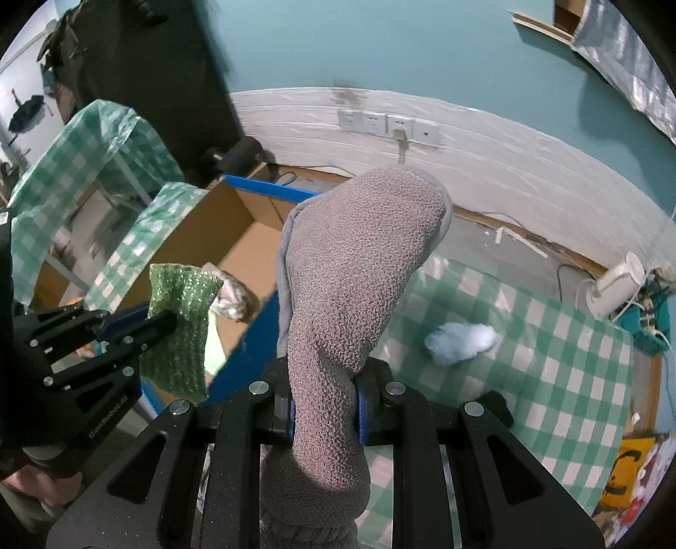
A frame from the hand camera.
Question: quick check: the spot at (161, 308) or the spot at (382, 354) closer to cam?
Answer: spot at (161, 308)

Question: quick check: the spot at (244, 416) or the spot at (157, 322) closer to cam?
Answer: spot at (244, 416)

Question: quick check: the spot at (226, 120) or the spot at (304, 52) closer to cam?
Answer: spot at (304, 52)

Question: The spot at (247, 455) — depth? (Unit: centimetres)
Answer: 5.1

Question: Distance between the spot at (304, 52) and the spot at (247, 455) please
(Unit: centimetres)
Answer: 91.1

